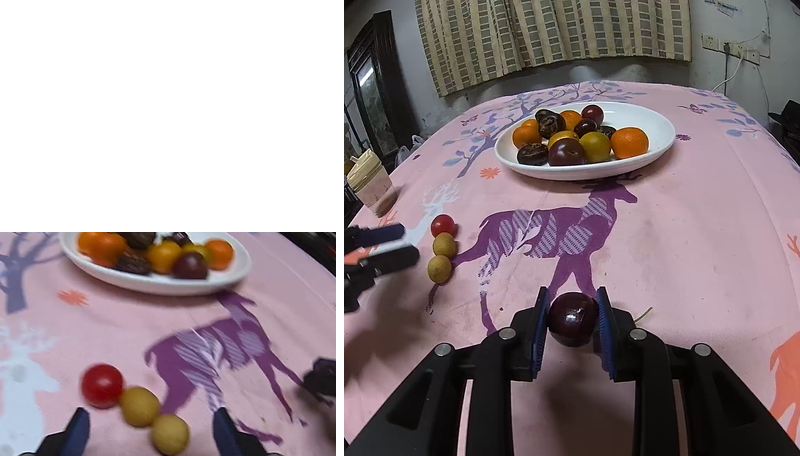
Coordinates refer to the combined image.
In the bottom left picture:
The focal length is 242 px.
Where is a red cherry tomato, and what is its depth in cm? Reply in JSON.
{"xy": [101, 386], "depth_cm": 15.3}
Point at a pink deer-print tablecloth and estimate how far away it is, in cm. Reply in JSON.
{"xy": [114, 338], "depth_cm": 20.8}
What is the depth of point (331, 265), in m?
0.789
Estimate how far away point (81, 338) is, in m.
0.203
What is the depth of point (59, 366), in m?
0.182
